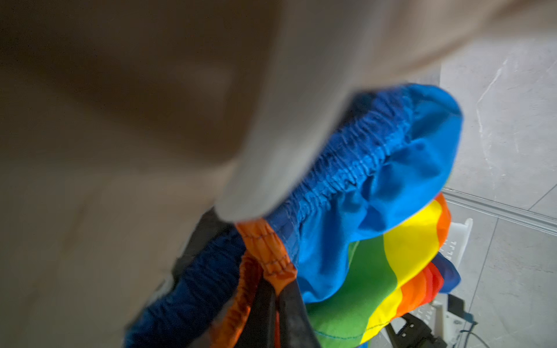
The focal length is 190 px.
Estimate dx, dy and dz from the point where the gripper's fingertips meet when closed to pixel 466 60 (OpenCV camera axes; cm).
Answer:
(32.2, -22.0, 23.8)

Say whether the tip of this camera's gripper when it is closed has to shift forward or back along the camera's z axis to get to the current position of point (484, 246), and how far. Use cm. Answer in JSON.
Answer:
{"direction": "forward", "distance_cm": 53.7}

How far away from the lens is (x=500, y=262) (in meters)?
0.599

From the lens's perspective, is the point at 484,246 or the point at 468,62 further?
the point at 484,246

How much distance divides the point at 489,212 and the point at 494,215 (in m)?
0.015

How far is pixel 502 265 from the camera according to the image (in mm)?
593

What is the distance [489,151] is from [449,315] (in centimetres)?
37.6

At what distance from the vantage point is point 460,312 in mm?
352

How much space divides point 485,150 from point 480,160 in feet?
0.143

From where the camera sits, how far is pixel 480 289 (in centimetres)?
59.7

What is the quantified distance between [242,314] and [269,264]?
2.3 cm

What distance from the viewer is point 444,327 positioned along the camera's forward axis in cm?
33.3

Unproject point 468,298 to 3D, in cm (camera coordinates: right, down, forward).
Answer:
(59.1, 38.3, 60.3)

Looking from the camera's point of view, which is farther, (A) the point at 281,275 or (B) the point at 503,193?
(B) the point at 503,193

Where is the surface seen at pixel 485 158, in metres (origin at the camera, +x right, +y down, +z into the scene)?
(0.530, -0.020, 0.496)

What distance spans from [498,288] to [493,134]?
0.470m

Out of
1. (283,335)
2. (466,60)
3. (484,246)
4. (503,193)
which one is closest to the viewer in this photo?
(283,335)

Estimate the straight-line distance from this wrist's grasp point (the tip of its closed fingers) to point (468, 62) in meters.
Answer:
0.460

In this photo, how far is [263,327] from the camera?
0.062 meters

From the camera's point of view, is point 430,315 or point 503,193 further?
point 503,193

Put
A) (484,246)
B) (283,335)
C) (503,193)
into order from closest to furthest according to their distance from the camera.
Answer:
(283,335)
(503,193)
(484,246)

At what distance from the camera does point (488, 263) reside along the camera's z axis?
0.611 metres

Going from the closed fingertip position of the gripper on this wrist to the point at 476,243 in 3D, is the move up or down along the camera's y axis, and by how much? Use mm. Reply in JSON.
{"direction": "down", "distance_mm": 186}

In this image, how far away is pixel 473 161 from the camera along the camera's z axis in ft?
1.734

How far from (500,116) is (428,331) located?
40.5 centimetres

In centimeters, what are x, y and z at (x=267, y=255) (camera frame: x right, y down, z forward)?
(-0.4, 3.2, 7.6)

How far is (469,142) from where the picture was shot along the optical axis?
0.478 m
